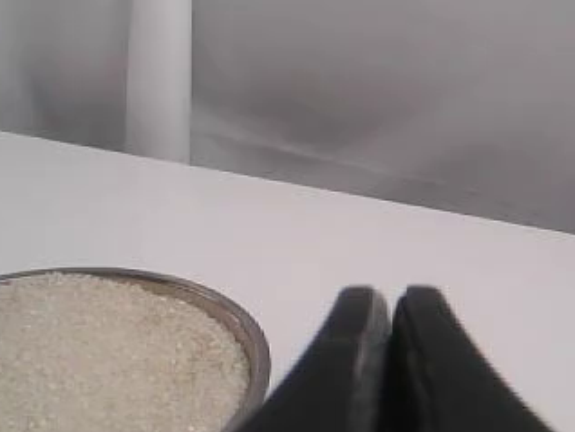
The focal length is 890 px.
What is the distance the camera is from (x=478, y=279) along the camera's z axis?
2.104ft

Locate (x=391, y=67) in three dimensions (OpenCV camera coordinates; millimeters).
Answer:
(103, -147, 871)

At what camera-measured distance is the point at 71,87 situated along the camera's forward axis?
98.4 centimetres

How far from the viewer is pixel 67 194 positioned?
77.2 centimetres

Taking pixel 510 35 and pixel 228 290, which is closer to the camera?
pixel 228 290

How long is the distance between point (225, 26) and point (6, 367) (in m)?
0.526

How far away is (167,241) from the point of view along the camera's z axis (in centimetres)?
69.2

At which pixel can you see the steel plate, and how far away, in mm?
[245, 375], 474 mm

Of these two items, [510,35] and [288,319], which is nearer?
[288,319]

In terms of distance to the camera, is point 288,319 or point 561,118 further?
point 561,118

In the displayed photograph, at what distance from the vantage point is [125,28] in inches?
35.86

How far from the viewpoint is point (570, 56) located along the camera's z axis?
0.786 m

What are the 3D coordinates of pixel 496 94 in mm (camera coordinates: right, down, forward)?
(200, -116, 833)

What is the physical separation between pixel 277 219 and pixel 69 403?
30.4 cm

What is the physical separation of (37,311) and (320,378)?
0.449 metres

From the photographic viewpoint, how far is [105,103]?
38.10 inches

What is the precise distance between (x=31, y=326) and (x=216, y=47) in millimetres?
499

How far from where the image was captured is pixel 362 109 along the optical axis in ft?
2.969
